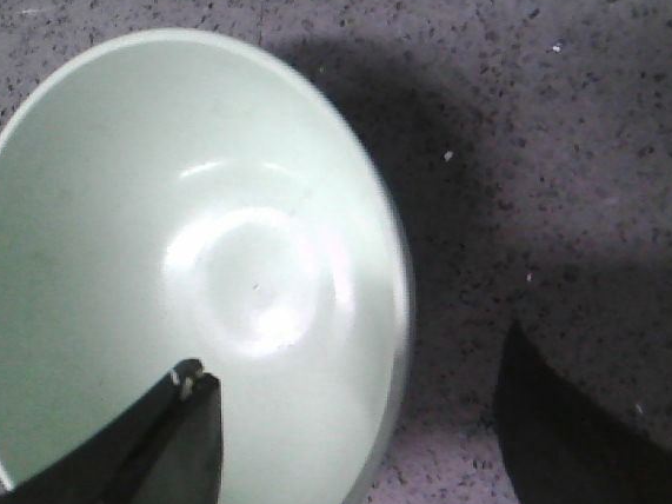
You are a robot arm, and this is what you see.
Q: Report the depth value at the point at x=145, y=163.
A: 180 mm.
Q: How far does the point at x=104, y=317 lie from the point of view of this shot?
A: 199 mm.
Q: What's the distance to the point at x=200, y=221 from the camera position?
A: 193 mm.
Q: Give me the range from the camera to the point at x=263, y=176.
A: 176 mm.
